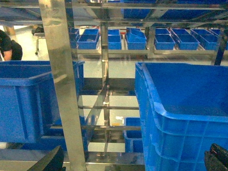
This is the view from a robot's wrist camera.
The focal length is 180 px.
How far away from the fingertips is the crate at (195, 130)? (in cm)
17 centimetres, roughly.

